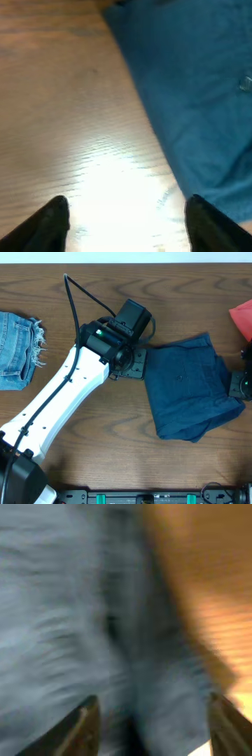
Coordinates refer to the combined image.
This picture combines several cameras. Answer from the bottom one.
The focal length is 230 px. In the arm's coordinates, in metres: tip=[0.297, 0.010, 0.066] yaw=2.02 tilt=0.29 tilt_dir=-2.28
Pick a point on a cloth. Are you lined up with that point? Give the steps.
Cloth: at (150, 714)
Going straight down, the gripper lands at: (164, 660)
Error right in the picture ≈ -0.010 m
Error up in the picture ≈ -0.044 m
Picture right, in the arm's axes = (cos(yaw), sin(yaw)) = (cos(2.02), sin(2.02)) = (-0.434, 0.901)
Picture up, in the arm's axes = (-sin(yaw), cos(yaw)) = (-0.901, -0.434)
Move = error right × picture right + error up × picture up = -0.010 × (-0.434, 0.901) + (-0.044) × (-0.901, -0.434) = (0.044, 0.010) m
New position = tip + move = (0.297, 0.010) + (0.044, 0.010) = (0.341, 0.020) m
Length of the move = √(0.044² + 0.010²) = 0.045 m
Lined up (within 0.02 m)? 0.045 ≥ 0.02, so no
